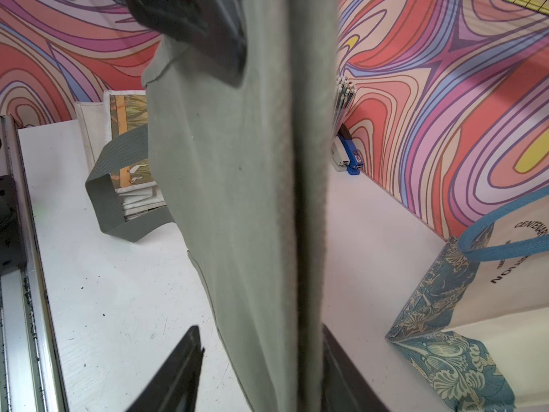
I need the distance between the fingertips and the canvas bag at pixel (495, 329). Reply in plain English.
That's about 32.0 cm.
